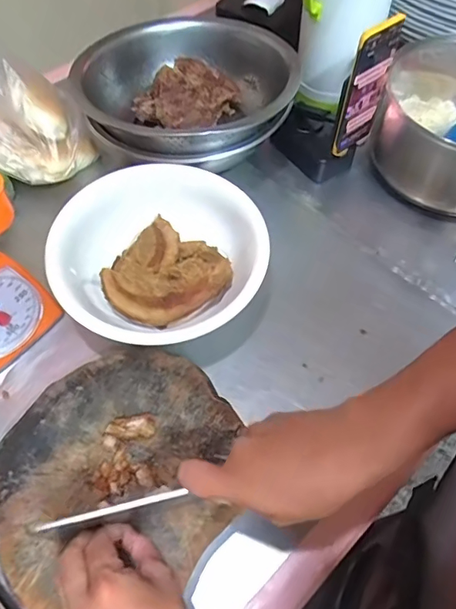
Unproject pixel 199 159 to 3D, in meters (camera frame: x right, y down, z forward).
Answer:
(-0.038, -0.189, 0.621)

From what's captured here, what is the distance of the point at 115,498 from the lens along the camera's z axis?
1.408 ft

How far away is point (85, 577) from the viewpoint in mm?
336

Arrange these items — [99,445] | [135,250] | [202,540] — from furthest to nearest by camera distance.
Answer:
[135,250], [99,445], [202,540]

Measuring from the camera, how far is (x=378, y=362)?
553 mm

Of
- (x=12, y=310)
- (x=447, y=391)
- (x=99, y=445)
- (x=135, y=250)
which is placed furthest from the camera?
(x=135, y=250)

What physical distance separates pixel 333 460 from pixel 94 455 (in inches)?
9.49

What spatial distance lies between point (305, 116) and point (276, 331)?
336 mm

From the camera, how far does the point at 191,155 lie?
624 mm

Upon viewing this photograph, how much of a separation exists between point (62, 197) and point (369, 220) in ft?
1.487

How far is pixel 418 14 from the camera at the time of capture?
2.506 ft

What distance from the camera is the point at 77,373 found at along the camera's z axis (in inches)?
19.65

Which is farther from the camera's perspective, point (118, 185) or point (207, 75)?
point (207, 75)

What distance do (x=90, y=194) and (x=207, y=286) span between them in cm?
18.5

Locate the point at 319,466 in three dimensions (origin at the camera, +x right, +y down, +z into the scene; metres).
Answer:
(0.062, 0.110, 0.323)

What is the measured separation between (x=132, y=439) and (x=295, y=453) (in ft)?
0.628

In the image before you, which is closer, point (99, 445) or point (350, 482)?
point (350, 482)

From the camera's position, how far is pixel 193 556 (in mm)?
405

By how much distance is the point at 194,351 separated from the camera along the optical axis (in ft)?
1.805

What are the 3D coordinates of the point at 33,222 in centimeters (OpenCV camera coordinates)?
(-28.7, -12.1, 70.0)

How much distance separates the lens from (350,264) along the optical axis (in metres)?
0.625

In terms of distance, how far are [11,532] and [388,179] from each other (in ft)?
2.008

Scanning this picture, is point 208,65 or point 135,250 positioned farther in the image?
point 208,65
